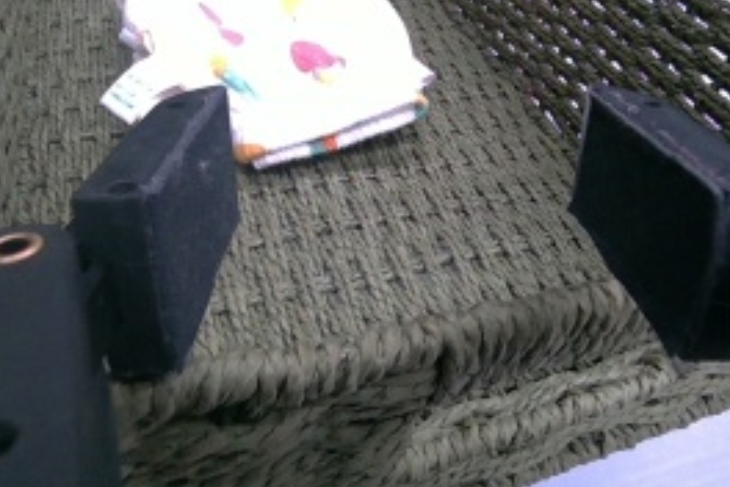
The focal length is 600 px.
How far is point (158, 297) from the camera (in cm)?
7.5
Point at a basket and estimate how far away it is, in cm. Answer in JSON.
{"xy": [429, 361], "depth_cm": 9.2}
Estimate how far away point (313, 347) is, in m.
0.087
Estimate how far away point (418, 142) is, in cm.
29.6
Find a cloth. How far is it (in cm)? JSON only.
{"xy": [283, 29], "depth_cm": 31.8}
